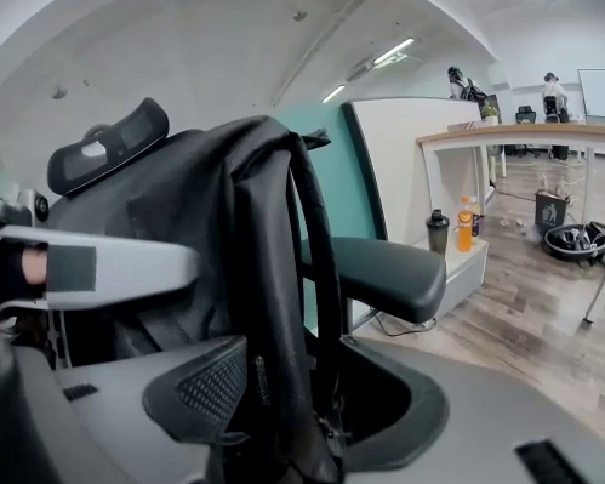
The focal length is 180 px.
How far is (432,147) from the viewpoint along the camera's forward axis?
2.456ft

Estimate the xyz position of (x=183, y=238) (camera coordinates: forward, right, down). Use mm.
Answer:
(113, -83, -3)

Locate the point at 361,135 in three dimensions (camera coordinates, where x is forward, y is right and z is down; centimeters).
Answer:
(65.1, 23.5, -41.7)

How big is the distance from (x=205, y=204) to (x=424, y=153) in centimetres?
105.6

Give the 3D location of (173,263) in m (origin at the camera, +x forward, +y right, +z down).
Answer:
(0.081, -0.066, 0.011)

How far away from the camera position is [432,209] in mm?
914

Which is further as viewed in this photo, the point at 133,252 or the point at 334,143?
the point at 334,143

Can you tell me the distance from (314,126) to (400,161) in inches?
16.99

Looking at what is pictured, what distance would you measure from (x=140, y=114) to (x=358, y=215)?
2.680 ft

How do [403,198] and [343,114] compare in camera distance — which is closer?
[343,114]

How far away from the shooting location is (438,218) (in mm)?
598

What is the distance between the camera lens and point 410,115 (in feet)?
2.414

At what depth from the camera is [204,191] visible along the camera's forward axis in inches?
4.59

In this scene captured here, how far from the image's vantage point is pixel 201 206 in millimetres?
116

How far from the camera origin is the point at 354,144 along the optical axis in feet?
2.277

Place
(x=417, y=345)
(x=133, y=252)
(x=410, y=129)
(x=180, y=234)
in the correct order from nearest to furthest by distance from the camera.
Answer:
(x=133, y=252)
(x=180, y=234)
(x=417, y=345)
(x=410, y=129)

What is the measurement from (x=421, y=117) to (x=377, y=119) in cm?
35.5

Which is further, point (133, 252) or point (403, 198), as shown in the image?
point (403, 198)

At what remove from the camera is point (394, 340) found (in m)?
0.678

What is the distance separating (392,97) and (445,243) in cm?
68.1

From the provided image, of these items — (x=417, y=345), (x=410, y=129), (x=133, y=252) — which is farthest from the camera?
(x=410, y=129)

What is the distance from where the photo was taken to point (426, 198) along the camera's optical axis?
87.3 cm

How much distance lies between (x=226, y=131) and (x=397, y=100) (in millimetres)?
956
